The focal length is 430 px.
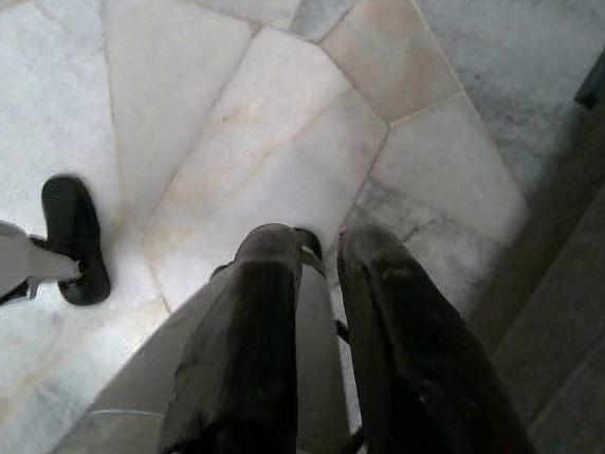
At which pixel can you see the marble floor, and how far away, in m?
(221, 133), 0.617 m

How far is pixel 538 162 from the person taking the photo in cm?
62.4

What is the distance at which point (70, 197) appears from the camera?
23.81 inches

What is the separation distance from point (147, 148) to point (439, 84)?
43.7 centimetres

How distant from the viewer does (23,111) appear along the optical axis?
61.7cm

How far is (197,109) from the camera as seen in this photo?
615mm

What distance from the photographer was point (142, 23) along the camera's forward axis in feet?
1.967

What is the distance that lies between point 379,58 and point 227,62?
21.9 cm

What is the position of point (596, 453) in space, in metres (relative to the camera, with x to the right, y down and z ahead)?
(0.186, 0.143, 0.277)

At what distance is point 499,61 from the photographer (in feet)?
1.992

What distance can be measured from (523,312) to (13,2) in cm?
77.2

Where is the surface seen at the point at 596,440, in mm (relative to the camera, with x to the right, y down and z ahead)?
(189, 137, 280)

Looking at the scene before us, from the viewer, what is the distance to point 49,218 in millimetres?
607

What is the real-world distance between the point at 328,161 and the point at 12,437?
66.3 centimetres

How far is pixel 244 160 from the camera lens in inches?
24.42
